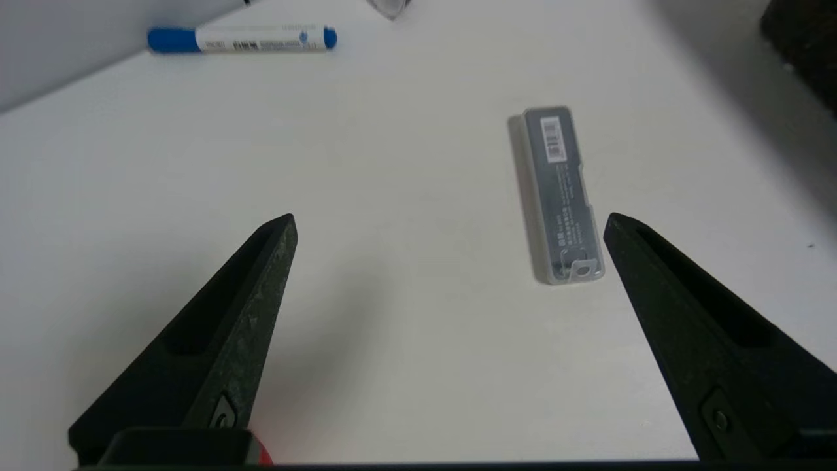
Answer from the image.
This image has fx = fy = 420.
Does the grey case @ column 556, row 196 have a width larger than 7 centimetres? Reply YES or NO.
NO
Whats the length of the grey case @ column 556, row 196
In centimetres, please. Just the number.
12.4
